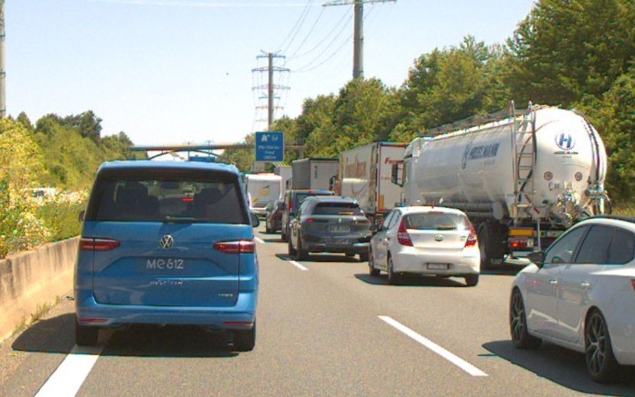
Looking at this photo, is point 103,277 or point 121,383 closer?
point 121,383

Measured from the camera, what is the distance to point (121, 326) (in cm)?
1257

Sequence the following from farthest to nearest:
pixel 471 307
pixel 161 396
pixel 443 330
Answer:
1. pixel 471 307
2. pixel 443 330
3. pixel 161 396

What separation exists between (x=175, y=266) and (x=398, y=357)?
2382mm

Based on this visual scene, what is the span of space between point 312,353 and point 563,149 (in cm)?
1792

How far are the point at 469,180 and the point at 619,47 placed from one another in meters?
34.0

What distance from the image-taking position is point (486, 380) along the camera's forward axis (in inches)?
438

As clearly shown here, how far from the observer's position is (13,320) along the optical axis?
544 inches

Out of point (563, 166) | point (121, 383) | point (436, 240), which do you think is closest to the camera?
point (121, 383)

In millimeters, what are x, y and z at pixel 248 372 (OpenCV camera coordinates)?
(-628, 1507, 11444)

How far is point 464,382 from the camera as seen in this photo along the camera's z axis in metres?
11.0

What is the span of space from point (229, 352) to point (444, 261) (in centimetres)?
1220

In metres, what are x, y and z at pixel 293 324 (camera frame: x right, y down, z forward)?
(-0.30, 1.51, 15.89)

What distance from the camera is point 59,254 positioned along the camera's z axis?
19877mm

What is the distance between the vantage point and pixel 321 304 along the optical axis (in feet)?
62.7

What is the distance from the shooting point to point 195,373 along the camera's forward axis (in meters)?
11.1

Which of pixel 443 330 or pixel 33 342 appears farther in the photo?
pixel 443 330

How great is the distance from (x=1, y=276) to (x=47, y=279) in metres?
3.97

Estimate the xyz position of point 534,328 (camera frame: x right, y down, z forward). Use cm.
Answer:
(227, 131, 1355)

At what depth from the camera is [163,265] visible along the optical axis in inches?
482

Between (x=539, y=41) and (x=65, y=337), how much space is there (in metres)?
62.9

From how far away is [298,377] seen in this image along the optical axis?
35.9 feet

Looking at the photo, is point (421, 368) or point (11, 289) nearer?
point (421, 368)
